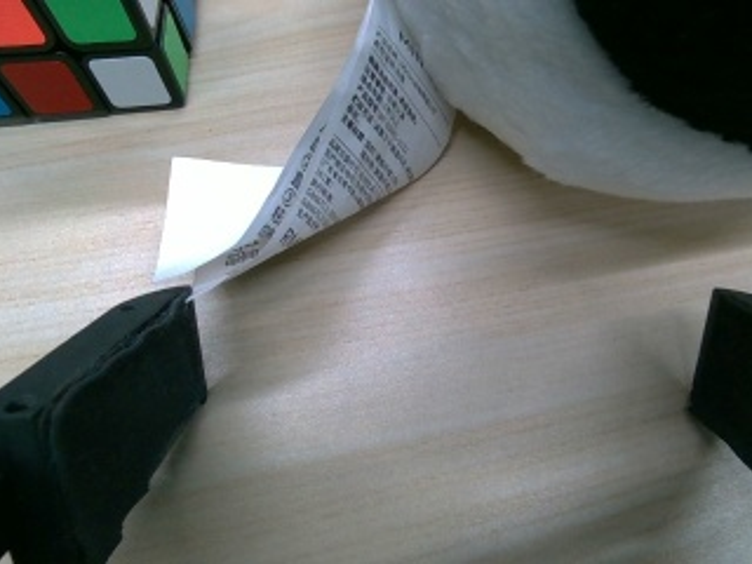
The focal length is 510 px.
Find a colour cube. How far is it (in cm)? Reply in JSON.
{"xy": [10, 59], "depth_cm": 11.2}
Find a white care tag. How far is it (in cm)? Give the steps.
Location: (374, 139)
Endpoints: (162, 278), (421, 68)
Size in pixels = √((421 - 162)² + (278 - 68)²) = 333 px
True size ≈ 6.9 cm
Distance from the camera = focal length · true size / size in pixels = 510 · 6.9 / 333 = 10.6 cm
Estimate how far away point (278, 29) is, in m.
0.14
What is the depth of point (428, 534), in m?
0.09
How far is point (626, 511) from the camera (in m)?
0.09
